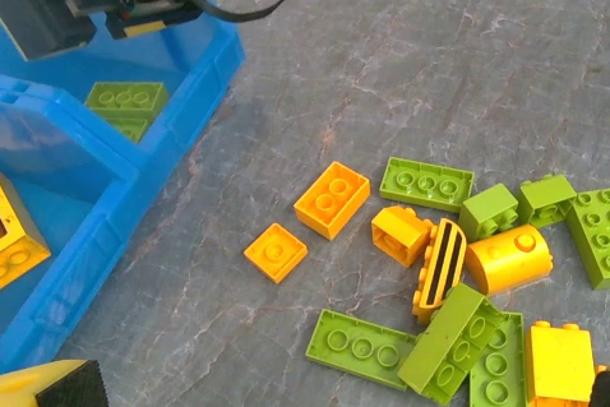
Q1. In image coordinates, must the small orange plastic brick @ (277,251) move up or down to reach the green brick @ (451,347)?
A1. down

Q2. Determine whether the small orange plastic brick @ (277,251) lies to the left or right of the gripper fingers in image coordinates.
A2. left

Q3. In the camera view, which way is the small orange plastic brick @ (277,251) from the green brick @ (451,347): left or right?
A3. left

